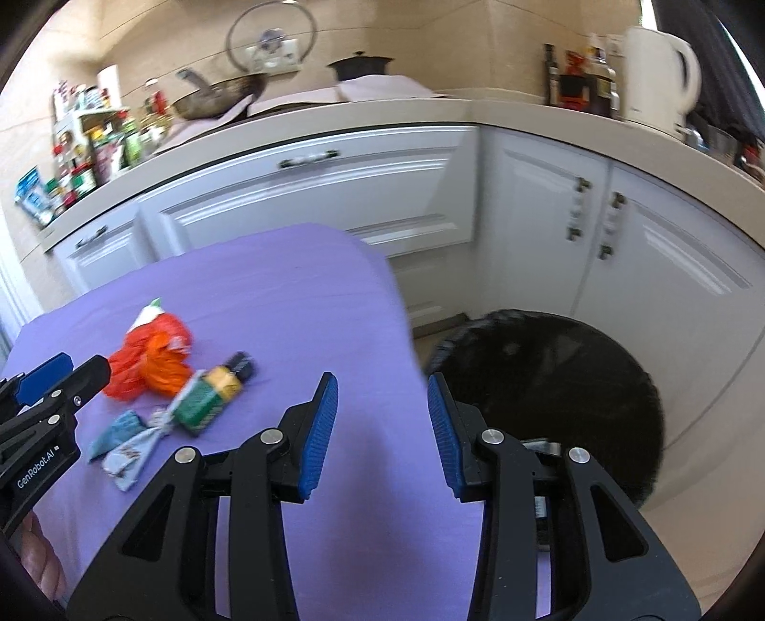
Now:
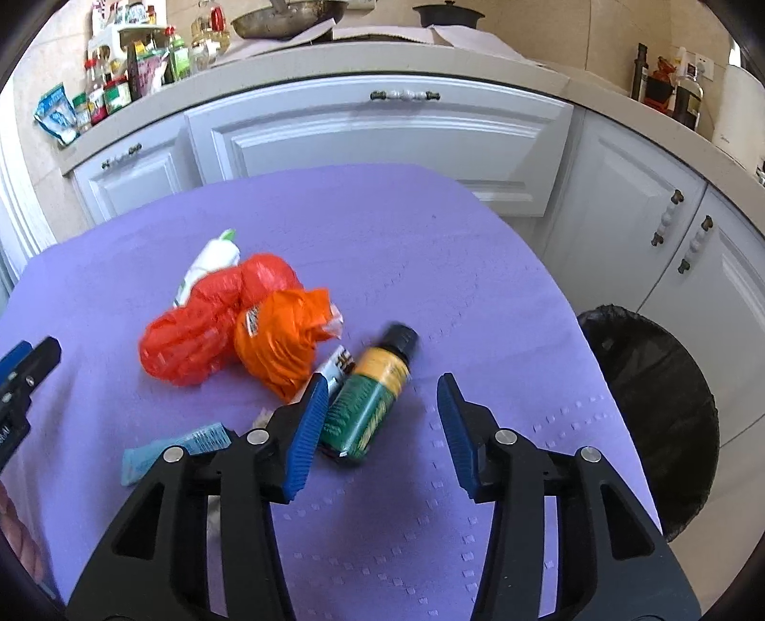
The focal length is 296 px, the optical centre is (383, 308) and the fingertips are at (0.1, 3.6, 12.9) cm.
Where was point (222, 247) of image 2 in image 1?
[151, 311]
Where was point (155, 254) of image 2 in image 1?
[118, 320]
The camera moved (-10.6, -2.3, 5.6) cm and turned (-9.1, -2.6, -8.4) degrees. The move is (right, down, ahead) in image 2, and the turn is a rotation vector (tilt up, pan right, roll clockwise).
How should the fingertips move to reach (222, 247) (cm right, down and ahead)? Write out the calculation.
Match in image 1: (151, 311)
Lens distortion: too large to triangulate
Estimated depth ≈ 17.8 cm
Right of the camera ≈ -11.1 cm
Down from the camera ≈ -4.2 cm
Offset = (right, down, depth) - fingertips = (-11.1, -4.2, 17.8) - (0.1, 3.6, 12.9) = (-11.2, -7.8, 4.9) cm
Would the fingertips close on that exact spot? no
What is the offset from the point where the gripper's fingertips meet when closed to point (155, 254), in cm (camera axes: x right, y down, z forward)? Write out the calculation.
Match in image 1: (118, 320)
Lens distortion: too large to triangulate
Estimated depth ≈ 21.9 cm
Right of the camera ≈ -22.1 cm
Down from the camera ≈ -5.2 cm
Offset = (right, down, depth) - fingertips = (-22.1, -5.2, 21.9) - (0.1, 3.6, 12.9) = (-22.2, -8.8, 9.0) cm
Would the fingertips close on that exact spot? no
